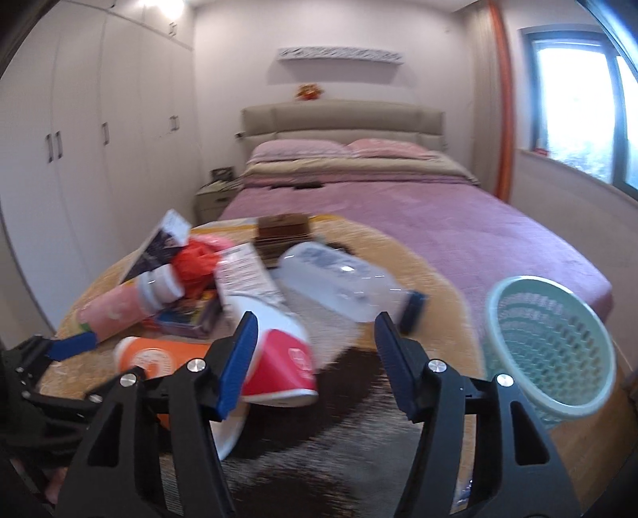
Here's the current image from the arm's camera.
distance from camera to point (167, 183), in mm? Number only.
1533
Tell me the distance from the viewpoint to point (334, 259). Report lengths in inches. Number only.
10.3
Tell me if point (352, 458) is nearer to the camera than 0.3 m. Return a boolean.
true
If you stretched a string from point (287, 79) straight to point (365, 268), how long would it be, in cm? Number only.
232.4
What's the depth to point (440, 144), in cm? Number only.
202.7
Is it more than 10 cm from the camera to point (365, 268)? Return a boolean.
true
